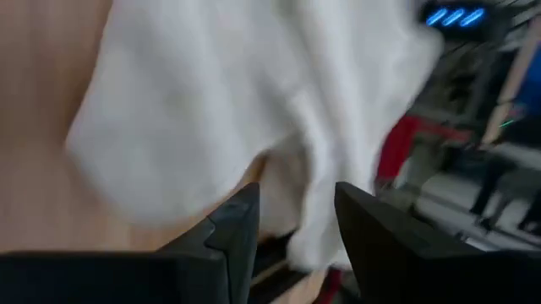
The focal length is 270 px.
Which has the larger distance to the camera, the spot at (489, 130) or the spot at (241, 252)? spot at (489, 130)
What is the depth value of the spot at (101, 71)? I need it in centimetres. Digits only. 12.6
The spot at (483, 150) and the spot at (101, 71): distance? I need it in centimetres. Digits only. 335.6
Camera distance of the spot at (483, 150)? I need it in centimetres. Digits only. 267.4
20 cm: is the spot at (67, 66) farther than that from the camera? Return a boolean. False
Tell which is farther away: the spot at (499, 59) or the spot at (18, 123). spot at (499, 59)
